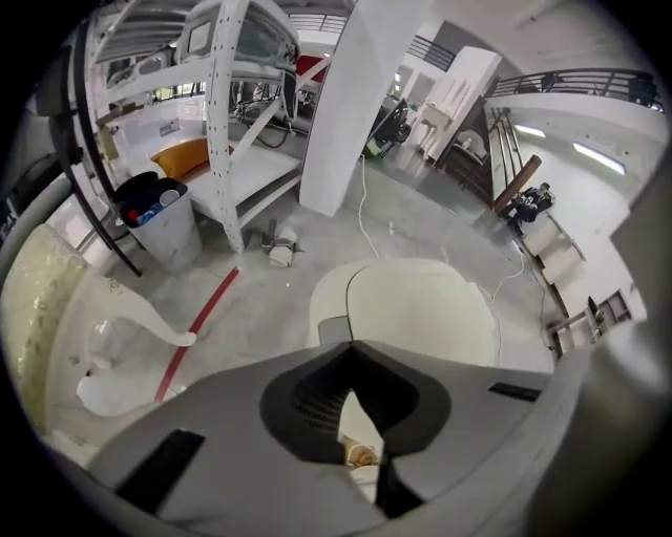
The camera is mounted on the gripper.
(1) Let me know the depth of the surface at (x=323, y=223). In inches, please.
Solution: 31 in
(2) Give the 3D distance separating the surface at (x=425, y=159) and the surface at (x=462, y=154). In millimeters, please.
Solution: 533 mm
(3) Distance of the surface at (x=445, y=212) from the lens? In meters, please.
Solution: 0.78 m
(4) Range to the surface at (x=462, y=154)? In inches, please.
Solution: 57 in
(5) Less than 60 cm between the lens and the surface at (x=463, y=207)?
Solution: Nope
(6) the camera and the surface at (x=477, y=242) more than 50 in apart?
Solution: Nope
